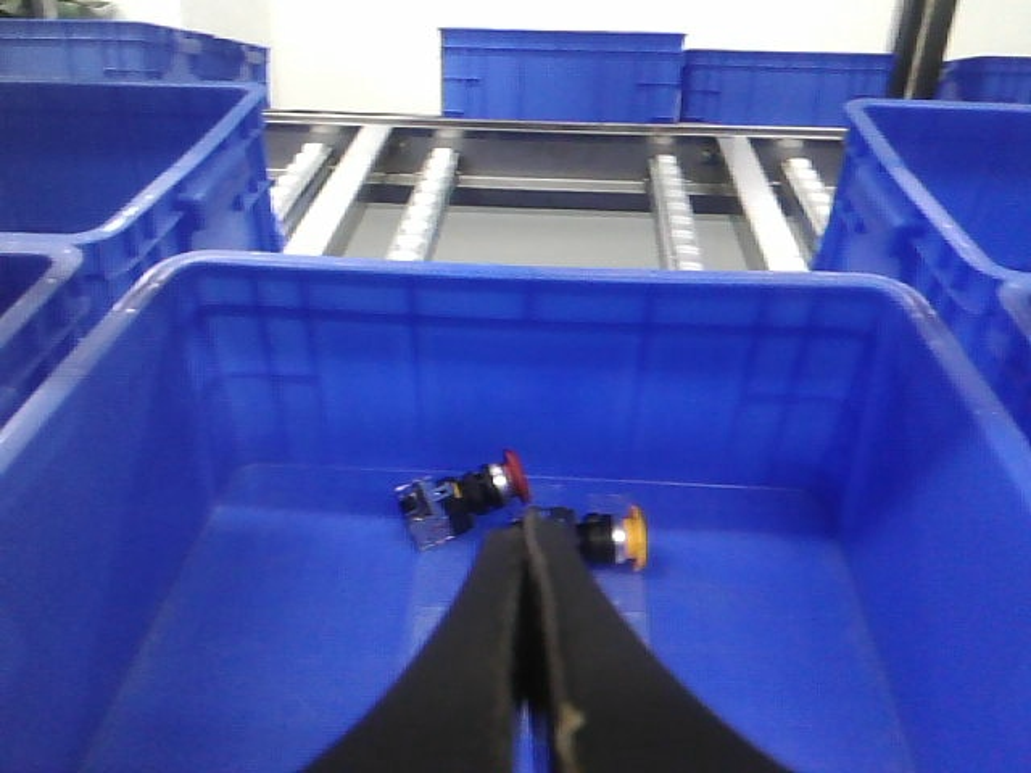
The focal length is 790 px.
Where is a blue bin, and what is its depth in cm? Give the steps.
Pixel: (503, 73)
Endpoints: (444, 73), (679, 79)
Span in pixels = √((679 - 444)² + (79 - 73)²) = 235 px
Physical span ≈ 41.6 cm
Depth = focal length · physical span / span in pixels = 790 · 41.6 / 235 = 139.8 cm
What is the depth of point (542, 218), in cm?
108.5
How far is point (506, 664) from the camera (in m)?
0.079
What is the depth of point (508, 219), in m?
1.078
